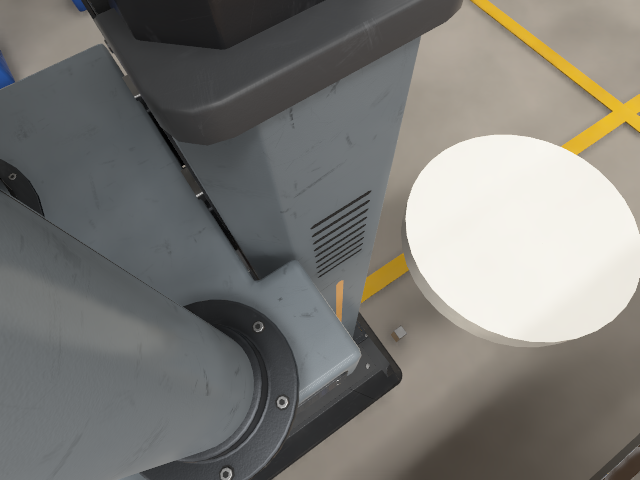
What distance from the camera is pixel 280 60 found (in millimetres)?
111

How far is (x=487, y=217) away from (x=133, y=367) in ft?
2.09

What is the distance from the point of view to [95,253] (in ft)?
0.25

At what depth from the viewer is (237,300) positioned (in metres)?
0.21

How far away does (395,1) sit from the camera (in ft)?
0.39

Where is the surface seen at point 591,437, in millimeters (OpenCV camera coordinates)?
(646, 470, 929)

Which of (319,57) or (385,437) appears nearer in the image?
(319,57)

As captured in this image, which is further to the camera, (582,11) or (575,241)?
(582,11)

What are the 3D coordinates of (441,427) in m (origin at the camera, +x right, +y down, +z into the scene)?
(0.296, 0.456, 0.951)

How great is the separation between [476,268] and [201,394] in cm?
55.8

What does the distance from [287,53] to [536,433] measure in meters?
1.11

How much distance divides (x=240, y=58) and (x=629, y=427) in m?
1.23

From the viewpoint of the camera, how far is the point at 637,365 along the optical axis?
0.99 meters

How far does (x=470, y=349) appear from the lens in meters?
1.02

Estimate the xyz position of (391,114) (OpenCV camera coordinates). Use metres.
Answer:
(0.031, -0.054, 0.168)

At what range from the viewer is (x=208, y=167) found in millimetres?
156

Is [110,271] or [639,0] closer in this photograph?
[110,271]

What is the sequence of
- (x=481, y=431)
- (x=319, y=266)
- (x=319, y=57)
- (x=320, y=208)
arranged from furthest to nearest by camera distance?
(x=481, y=431), (x=319, y=266), (x=320, y=208), (x=319, y=57)

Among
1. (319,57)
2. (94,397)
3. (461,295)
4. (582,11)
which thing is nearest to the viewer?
(94,397)

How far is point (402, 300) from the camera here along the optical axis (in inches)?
42.42

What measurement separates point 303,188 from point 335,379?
0.336 feet

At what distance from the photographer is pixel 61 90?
10.98 inches

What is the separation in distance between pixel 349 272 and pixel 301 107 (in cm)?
22.3
